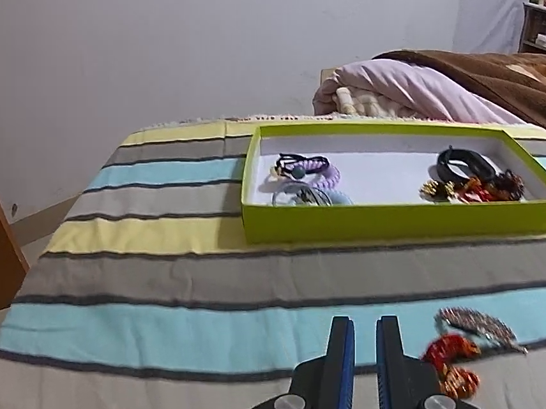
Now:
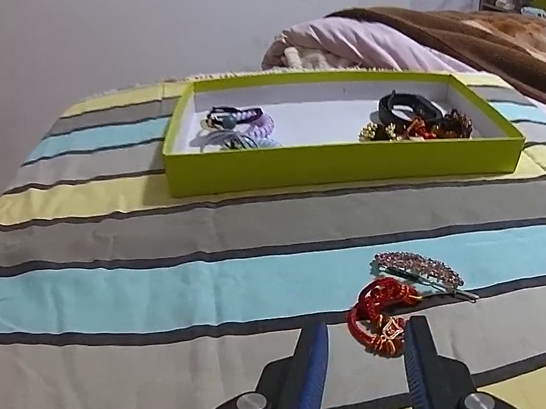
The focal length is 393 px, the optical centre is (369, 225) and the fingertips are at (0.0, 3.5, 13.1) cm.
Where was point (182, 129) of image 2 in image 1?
[253, 174]
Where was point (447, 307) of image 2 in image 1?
[501, 360]
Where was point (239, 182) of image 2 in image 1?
[311, 233]
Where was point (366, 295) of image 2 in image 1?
[432, 348]
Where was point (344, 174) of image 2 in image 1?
[408, 230]
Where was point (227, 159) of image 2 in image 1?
[302, 213]
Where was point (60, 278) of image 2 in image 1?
[138, 314]
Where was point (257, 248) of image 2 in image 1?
[332, 298]
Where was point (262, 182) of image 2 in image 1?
[332, 234]
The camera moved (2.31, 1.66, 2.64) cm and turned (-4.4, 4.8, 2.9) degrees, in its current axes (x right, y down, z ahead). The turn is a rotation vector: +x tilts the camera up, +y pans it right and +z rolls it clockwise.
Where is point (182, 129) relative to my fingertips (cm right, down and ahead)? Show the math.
Match in image 1: (253, 174)
Lens distortion: too large to triangulate
Estimated depth ≈ 30.0 cm
Right of the camera ≈ -15.9 cm
Down from the camera ≈ -8.2 cm
Offset = (right, down, depth) - fingertips = (-15.9, -8.2, 30.0) - (0.0, 3.5, 13.1) = (-15.9, -11.7, 16.9) cm
Is that point where the fingertips would close? no
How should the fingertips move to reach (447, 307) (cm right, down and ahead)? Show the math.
Match in image 1: (501, 360)
Lens distortion: too large to triangulate
Estimated depth ≈ 20.7 cm
Right of the camera ≈ 4.2 cm
Down from the camera ≈ 4.5 cm
Offset = (right, down, depth) - fingertips = (4.2, 4.5, 20.7) - (0.0, 3.5, 13.1) = (4.2, 1.0, 7.6) cm
Is that point where the fingertips would close? no
